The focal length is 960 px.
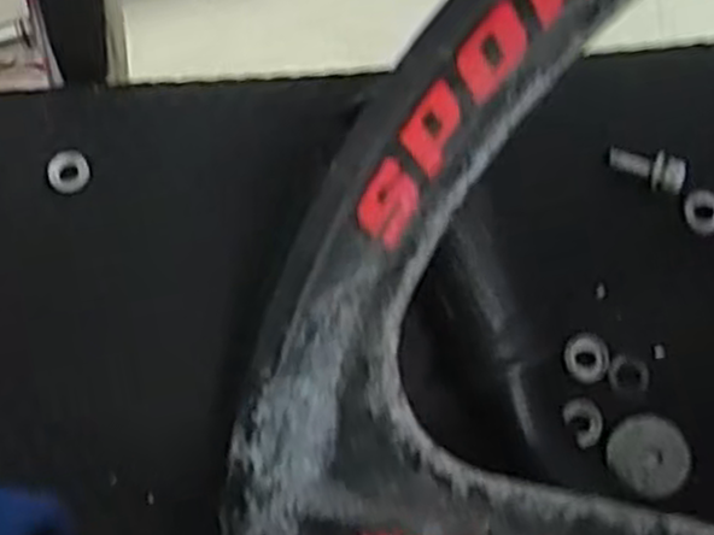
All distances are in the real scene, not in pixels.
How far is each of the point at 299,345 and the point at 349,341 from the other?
0.013m

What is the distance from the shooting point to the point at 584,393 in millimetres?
276

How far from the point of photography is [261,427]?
9.49 inches

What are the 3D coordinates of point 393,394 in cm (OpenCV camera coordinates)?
(0.9, 3.1, 23.8)

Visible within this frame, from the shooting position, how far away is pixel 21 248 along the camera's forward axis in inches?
10.80

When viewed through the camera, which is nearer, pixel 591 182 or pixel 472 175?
pixel 472 175

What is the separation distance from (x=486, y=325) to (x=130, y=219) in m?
0.106

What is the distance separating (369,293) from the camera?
0.796ft

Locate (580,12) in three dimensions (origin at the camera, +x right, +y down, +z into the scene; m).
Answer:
(0.052, -0.059, 0.224)

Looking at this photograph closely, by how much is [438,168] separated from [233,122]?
0.079m

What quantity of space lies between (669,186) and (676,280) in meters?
0.028

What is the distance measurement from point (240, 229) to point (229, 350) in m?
0.035

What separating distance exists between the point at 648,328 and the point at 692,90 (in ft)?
0.273

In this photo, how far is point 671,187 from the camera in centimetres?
28.6

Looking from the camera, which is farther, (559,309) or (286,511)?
(559,309)

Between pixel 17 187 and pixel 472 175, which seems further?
pixel 17 187

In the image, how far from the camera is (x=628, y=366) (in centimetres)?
27.7

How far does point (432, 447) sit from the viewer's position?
0.758 feet

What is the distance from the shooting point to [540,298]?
0.281 m

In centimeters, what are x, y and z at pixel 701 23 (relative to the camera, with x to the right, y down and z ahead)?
(11.3, -8.1, 32.0)

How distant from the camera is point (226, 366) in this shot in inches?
10.46
